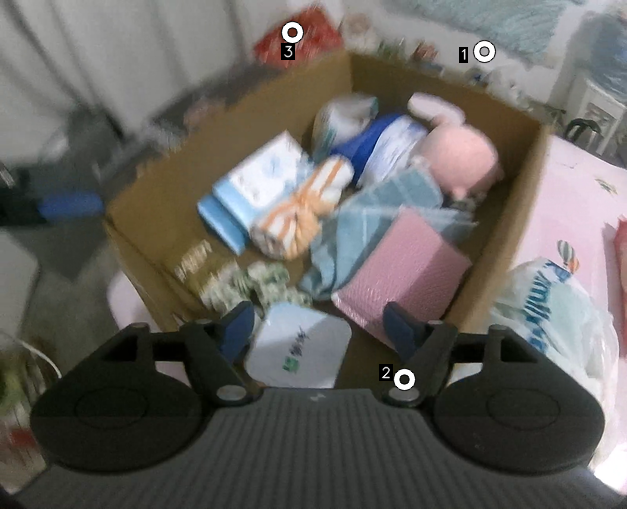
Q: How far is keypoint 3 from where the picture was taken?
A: Around 134.9 cm
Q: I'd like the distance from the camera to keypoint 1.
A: Around 115.7 cm
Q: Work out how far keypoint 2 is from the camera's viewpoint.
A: Around 6.4 cm
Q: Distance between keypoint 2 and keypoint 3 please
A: Around 184.5 cm
